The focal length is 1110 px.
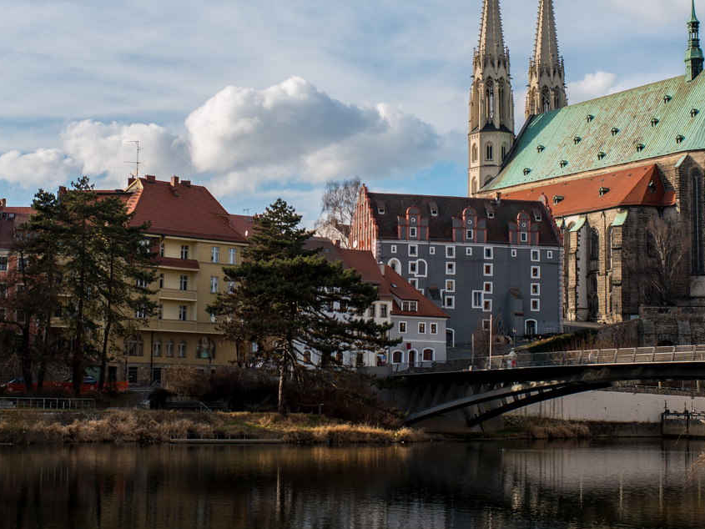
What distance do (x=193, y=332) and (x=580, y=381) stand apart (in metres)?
25.1

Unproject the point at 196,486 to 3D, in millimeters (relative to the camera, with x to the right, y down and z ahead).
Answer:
(-5820, 8245, 41301)

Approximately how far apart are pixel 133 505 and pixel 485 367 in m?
41.8

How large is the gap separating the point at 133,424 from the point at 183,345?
54.3 ft

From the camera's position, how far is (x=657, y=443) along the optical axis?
82.4m

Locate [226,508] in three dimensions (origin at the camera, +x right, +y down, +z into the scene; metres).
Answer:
(-4.12, 7.94, 36.23)

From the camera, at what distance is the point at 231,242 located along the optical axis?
250ft

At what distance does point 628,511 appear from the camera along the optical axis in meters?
41.7

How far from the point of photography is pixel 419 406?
244 ft

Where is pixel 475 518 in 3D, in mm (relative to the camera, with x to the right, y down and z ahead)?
(4066, 8522, 38284)

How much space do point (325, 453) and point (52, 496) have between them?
74.5ft

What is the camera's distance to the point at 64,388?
61513 millimetres

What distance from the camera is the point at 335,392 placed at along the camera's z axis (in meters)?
67.4

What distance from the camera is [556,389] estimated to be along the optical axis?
6599 cm

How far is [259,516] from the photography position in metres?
35.2

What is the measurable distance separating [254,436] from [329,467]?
11.0 metres

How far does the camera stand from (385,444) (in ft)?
216

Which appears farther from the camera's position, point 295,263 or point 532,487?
point 295,263

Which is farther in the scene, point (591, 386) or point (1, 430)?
point (591, 386)

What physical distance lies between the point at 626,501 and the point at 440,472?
9.99m

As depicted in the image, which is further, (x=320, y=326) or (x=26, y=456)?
(x=320, y=326)
